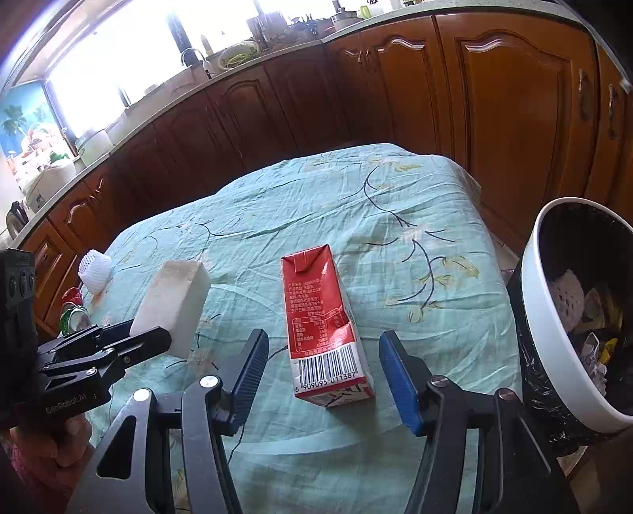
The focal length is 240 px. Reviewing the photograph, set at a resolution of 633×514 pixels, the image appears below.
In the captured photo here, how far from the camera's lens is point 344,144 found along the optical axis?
1.451m

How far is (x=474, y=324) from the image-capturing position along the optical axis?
0.424 ft

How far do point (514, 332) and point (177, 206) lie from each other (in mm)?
1706

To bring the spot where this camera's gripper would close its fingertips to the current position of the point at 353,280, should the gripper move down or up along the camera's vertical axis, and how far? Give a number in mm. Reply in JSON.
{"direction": "up", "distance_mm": 29}

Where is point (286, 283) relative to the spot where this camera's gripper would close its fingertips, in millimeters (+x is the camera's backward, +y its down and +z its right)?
(-8, -30, -21)

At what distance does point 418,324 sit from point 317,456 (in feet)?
0.339

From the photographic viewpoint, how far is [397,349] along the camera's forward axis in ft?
0.317

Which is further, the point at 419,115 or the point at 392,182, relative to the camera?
the point at 419,115

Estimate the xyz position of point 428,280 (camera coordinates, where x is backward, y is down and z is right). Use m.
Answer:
(-0.162, 0.007, 0.076)

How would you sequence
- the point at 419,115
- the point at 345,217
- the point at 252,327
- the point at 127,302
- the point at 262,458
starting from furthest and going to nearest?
the point at 419,115 > the point at 127,302 > the point at 345,217 > the point at 252,327 > the point at 262,458

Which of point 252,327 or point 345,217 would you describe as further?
point 345,217

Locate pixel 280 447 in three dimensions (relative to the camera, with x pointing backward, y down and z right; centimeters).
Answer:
(-11.6, 10.5, -2.4)

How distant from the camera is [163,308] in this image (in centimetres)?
15.8

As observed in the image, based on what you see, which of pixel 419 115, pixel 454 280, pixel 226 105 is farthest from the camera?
pixel 226 105

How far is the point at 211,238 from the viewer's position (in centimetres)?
29.8

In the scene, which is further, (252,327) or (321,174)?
(321,174)

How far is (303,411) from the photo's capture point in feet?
0.432

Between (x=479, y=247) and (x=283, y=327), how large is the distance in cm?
16.3

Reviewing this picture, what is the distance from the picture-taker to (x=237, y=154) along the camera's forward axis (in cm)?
129.6

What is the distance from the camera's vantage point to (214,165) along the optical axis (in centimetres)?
128.7

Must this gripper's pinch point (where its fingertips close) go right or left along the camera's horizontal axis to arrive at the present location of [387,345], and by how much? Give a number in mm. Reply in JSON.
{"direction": "right", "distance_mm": 28}

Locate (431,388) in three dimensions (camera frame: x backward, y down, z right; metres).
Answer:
(-0.070, 0.040, 0.037)

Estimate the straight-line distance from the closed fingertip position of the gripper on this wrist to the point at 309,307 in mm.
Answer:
20

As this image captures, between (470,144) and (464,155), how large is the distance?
63 mm

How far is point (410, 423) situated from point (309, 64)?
5.159ft

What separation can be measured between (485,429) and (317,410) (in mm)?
99

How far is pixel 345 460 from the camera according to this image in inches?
4.08
